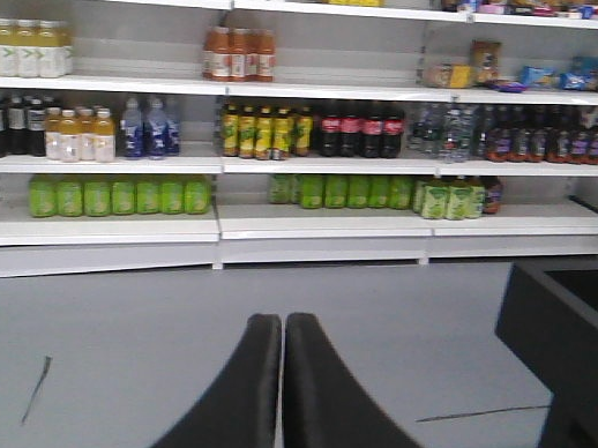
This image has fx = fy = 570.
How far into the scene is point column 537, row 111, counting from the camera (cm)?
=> About 263 cm.
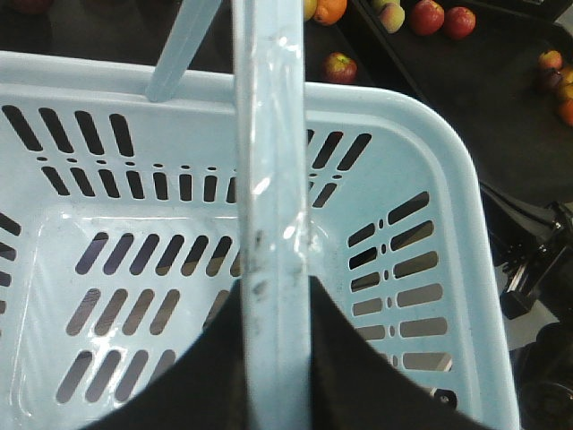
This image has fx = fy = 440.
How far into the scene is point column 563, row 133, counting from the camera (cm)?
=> About 130 cm.
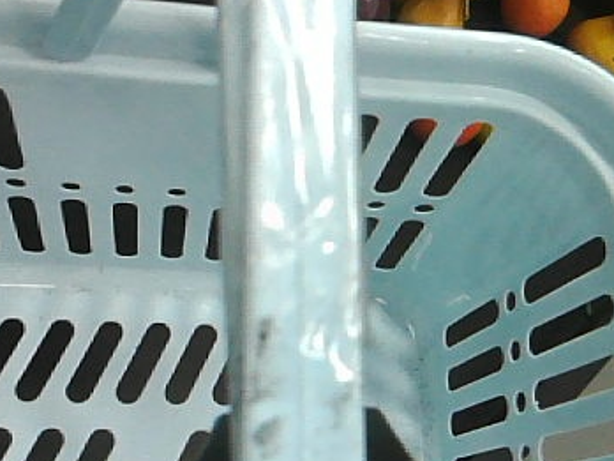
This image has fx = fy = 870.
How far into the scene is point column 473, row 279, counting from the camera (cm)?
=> About 30 cm.
